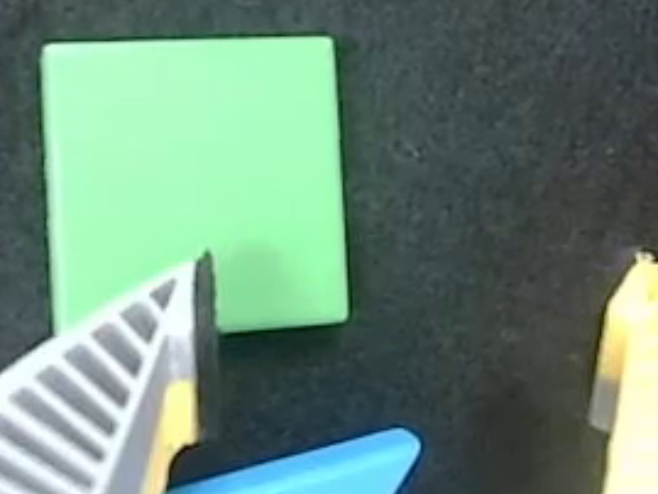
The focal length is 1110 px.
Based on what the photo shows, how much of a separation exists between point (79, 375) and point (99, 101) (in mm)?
34

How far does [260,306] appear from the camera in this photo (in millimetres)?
130

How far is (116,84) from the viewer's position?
0.406 ft

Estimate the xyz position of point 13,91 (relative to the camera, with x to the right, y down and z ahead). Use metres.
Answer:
(-0.038, -0.019, 0.131)

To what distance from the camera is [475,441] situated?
150mm

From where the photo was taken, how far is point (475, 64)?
0.15 m

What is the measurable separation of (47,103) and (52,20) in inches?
0.53

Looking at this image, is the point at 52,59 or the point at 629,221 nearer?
the point at 52,59

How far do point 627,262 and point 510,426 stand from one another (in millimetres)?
27

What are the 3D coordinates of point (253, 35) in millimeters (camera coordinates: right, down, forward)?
(-10, -27, 138)

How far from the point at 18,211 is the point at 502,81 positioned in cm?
6.5

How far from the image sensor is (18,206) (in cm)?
13.2

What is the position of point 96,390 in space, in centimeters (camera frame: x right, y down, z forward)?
(-2.2, 1.3, 10.4)

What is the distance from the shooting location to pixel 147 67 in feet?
0.41

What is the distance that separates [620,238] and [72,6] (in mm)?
79

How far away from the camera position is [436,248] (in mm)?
147

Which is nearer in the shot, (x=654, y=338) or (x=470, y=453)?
(x=654, y=338)

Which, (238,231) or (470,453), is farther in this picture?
(470,453)

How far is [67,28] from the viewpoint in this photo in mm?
132

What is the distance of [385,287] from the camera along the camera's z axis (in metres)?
0.14
